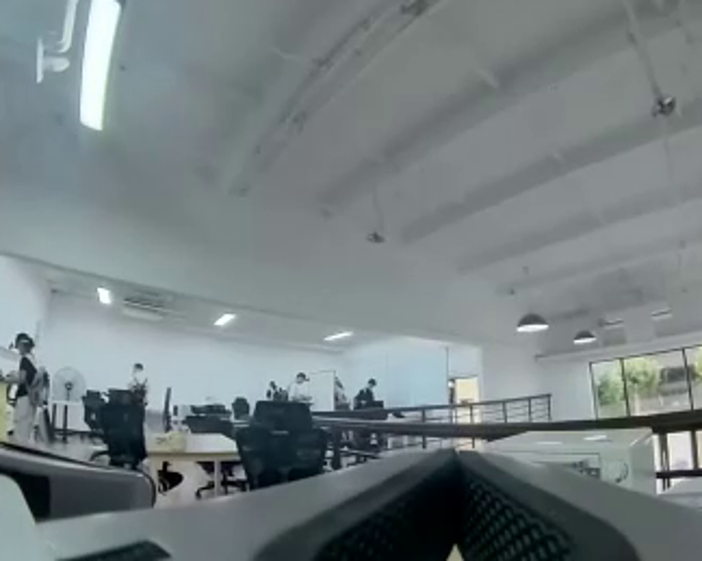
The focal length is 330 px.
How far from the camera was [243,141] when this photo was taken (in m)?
3.222

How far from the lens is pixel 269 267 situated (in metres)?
4.397

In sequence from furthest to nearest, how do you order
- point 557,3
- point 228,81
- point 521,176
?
point 521,176 → point 228,81 → point 557,3

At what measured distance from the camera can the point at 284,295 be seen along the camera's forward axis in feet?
14.458

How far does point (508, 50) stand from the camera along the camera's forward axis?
2.091m

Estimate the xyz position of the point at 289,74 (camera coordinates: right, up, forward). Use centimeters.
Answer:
(-55.9, 158.7, 244.0)

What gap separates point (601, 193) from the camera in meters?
3.424

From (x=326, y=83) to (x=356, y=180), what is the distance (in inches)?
61.45

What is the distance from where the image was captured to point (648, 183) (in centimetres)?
296.9

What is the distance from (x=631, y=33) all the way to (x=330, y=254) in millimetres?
4292

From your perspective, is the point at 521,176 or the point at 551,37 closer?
the point at 551,37

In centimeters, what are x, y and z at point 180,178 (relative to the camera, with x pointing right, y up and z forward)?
(-208.9, 120.0, 395.1)

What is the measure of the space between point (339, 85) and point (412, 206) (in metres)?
2.281

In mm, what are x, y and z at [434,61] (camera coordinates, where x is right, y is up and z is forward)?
(568, 1796, 2348)

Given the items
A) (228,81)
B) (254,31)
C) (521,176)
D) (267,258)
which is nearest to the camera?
(254,31)

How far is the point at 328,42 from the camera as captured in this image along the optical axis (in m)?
2.199

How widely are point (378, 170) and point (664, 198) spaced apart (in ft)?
12.806

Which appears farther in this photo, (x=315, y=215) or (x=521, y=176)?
(x=315, y=215)

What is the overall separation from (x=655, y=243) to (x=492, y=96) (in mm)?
4114

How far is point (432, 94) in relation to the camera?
2658mm

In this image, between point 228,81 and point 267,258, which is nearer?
point 228,81

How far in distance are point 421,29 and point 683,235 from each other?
5.128 meters

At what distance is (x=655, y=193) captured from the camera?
3.095m
